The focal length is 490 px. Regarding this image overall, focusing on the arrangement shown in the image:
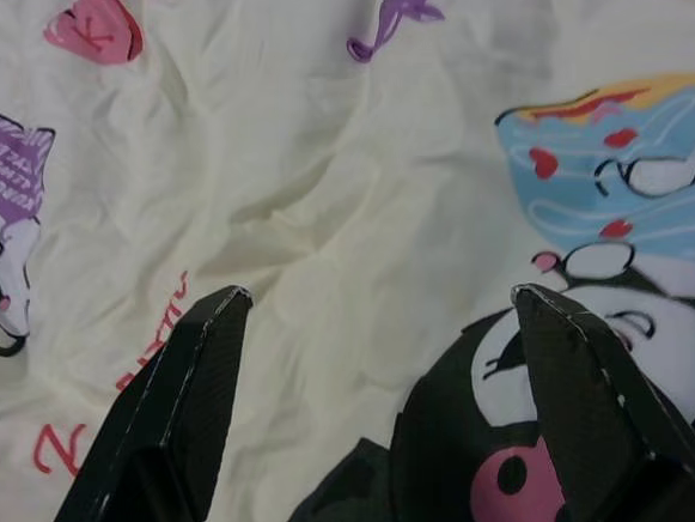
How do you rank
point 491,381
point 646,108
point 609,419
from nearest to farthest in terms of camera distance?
1. point 609,419
2. point 491,381
3. point 646,108

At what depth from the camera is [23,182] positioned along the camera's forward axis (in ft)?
1.11

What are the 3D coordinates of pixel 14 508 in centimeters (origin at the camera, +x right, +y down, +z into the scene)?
(-15.3, 11.4, 23.1)

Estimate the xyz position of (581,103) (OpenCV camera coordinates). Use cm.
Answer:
(11.0, -7.4, 22.9)

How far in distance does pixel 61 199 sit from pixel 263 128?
14.7cm

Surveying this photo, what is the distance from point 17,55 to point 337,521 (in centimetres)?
41.9

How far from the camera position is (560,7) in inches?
10.31

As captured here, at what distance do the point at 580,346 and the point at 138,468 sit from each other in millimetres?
70

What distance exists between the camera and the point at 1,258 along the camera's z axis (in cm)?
32.3

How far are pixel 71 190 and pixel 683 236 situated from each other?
0.33 m

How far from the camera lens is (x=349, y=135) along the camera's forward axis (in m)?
0.25

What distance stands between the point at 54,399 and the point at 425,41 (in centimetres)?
26.4

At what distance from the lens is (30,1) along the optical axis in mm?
382

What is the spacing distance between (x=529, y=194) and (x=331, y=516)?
0.466ft

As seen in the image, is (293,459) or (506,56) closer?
(293,459)

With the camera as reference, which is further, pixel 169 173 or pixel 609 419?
pixel 169 173

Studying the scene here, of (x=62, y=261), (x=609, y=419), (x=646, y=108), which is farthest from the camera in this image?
(x=62, y=261)

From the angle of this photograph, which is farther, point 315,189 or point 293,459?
point 315,189

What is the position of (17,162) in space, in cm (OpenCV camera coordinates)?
(-23.3, -7.0, 34.6)

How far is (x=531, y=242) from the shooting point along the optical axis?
19.3 cm

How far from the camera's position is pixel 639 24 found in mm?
247

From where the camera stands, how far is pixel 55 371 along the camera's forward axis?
269mm

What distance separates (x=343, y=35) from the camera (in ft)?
0.98
